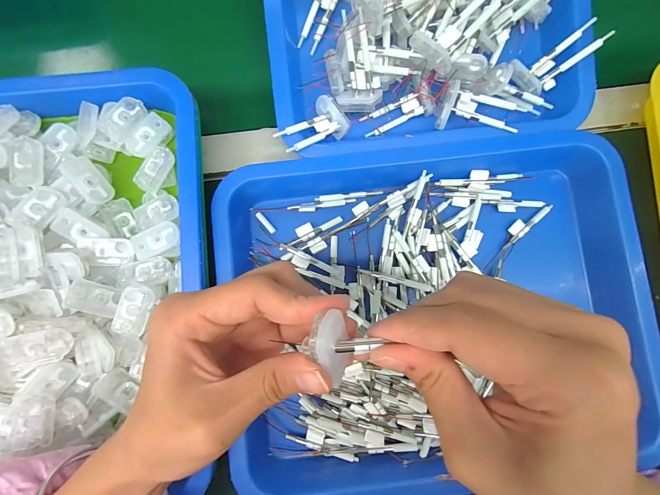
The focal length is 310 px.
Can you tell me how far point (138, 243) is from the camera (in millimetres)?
238

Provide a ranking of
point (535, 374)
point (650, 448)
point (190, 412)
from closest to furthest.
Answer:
point (535, 374) < point (190, 412) < point (650, 448)

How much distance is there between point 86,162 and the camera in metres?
0.241

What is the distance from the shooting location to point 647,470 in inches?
8.99

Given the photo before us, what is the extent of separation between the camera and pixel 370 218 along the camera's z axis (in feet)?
0.879

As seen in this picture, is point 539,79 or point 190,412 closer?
point 190,412

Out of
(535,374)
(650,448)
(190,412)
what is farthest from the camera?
(650,448)

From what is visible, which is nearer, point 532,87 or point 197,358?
point 197,358

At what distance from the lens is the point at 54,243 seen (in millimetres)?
235

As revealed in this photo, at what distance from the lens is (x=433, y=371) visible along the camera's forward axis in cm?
11.9

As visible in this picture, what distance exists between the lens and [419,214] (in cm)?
26.5

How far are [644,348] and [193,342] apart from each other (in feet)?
1.046

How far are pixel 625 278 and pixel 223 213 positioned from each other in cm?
32.2

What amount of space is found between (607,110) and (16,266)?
1.636 feet

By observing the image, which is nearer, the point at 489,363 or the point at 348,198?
the point at 489,363

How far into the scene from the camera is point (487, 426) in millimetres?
107

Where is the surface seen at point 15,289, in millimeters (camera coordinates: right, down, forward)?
(-215, 29, 210)

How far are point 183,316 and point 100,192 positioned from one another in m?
0.184

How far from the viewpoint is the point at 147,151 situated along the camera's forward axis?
24.7 centimetres

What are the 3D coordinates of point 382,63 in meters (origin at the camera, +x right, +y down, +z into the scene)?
(0.042, -0.148, 0.247)

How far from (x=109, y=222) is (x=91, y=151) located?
0.205 feet

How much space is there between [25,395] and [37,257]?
0.092 metres

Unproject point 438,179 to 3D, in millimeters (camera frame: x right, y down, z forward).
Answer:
(95, -59, 269)
